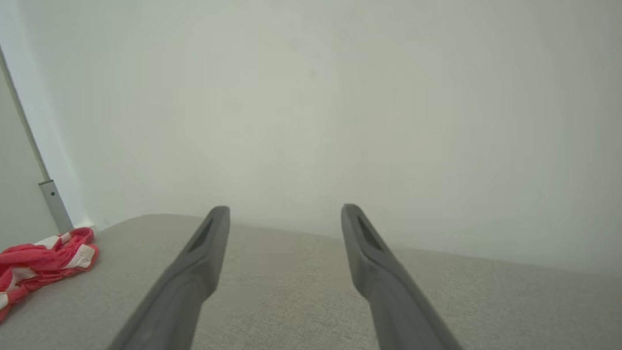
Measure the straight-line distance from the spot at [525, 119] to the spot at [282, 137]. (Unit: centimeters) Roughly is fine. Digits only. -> 40
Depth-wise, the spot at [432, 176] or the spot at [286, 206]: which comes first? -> spot at [432, 176]
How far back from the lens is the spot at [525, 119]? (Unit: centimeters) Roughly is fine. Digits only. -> 41
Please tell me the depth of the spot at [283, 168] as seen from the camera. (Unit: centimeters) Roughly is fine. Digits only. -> 60
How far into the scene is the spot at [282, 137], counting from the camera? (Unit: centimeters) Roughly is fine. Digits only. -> 58
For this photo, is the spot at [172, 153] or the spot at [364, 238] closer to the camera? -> spot at [364, 238]
